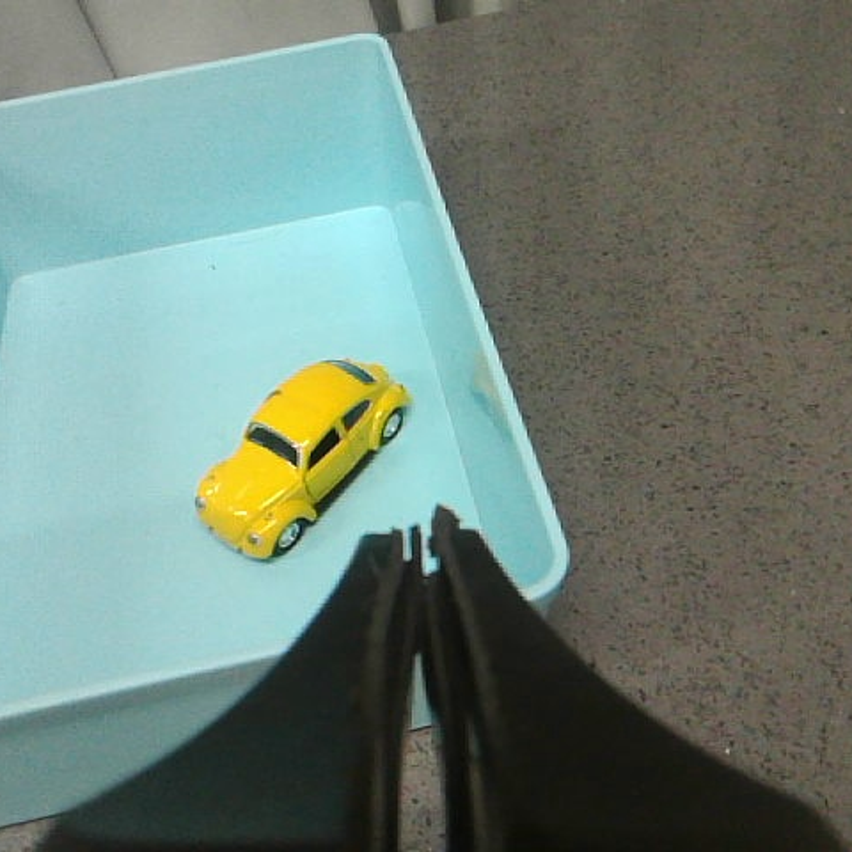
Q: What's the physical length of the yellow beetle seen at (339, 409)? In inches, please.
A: Approximately 4.1 inches
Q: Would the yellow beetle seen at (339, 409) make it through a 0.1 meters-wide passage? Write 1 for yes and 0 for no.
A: 1
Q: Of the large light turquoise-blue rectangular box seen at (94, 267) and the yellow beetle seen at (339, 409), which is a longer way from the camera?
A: The large light turquoise-blue rectangular box
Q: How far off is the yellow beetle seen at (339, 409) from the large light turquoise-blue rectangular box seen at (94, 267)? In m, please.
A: Approximately 0.216 meters
